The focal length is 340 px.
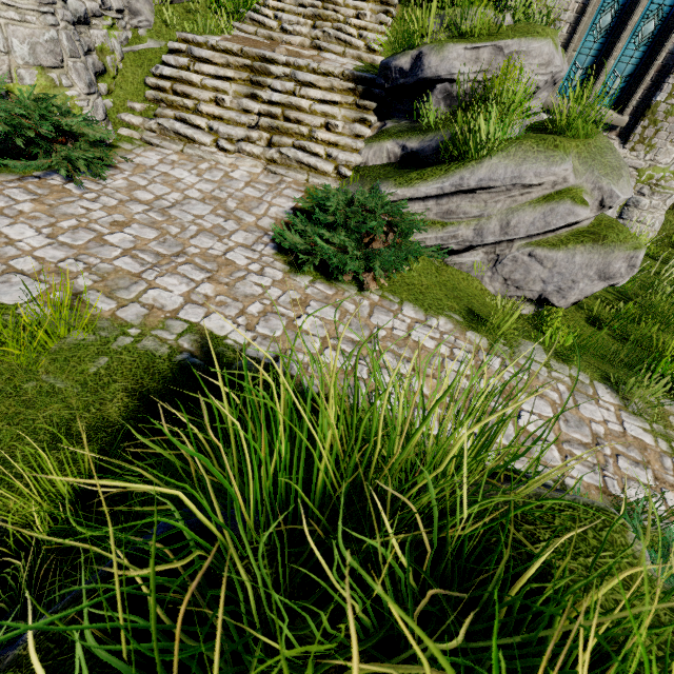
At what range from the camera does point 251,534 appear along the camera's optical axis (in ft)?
3.93

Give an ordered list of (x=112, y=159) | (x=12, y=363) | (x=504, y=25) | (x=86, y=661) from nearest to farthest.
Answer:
(x=86, y=661) < (x=12, y=363) < (x=112, y=159) < (x=504, y=25)

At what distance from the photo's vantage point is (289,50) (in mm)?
8195

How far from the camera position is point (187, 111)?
6949 millimetres

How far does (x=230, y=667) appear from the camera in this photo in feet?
2.91

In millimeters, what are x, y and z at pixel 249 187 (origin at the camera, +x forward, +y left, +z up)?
(6105, 1593, 2700)

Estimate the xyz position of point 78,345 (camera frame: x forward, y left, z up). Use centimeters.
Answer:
(311, 239, -8)

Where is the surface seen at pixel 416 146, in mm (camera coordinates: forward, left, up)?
(6047, -1427, 3411)

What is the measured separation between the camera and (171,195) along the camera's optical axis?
5.54 meters

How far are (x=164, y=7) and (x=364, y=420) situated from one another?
11.0m

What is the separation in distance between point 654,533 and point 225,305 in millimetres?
4849

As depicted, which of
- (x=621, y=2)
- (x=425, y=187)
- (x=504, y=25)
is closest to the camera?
(x=425, y=187)

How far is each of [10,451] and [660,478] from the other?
594 centimetres

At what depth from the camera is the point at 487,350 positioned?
4559mm

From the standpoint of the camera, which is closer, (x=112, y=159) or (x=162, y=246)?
(x=162, y=246)

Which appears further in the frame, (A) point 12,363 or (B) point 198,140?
(B) point 198,140

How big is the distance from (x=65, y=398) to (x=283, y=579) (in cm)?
262

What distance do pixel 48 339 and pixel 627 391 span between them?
6.67 meters

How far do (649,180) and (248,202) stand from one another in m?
11.3

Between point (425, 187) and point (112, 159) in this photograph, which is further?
point (112, 159)

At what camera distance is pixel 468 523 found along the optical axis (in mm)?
1011

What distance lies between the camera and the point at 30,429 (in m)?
2.48

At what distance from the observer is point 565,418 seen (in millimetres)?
3947
